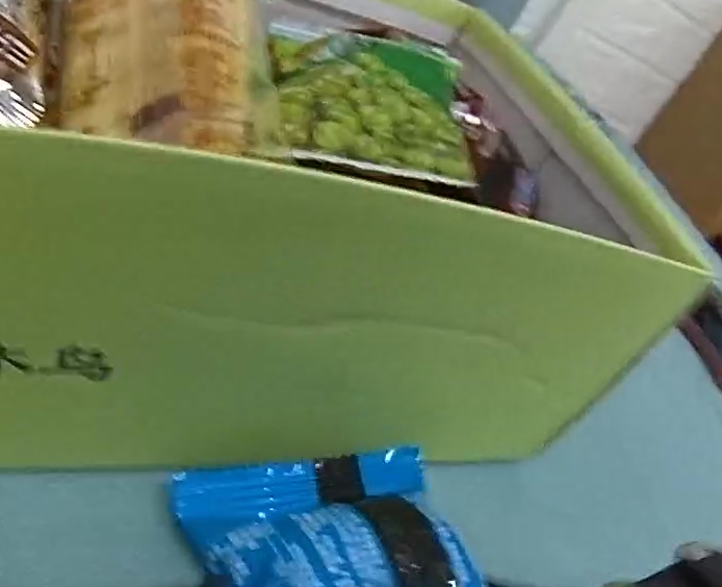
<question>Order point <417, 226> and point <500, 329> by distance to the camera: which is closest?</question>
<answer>Point <417, 226>.</answer>
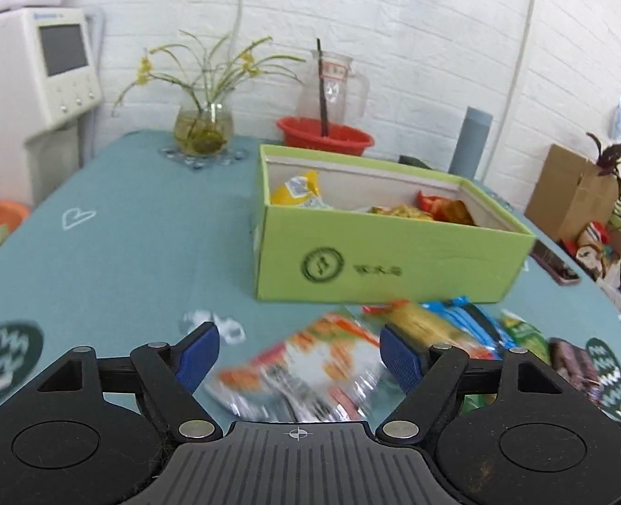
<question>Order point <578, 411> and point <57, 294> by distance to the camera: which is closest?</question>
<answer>Point <578, 411>.</answer>
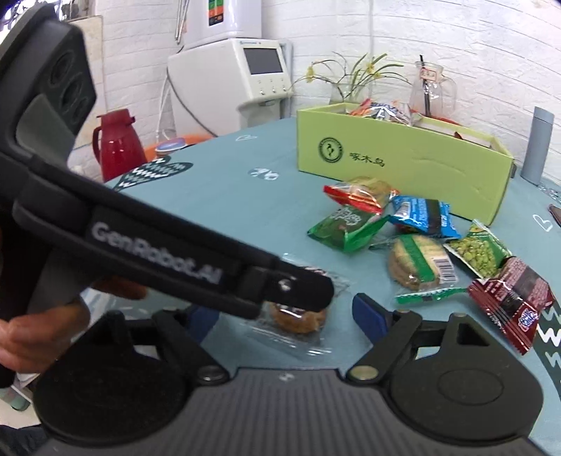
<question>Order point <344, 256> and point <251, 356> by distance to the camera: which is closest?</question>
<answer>Point <251, 356>.</answer>
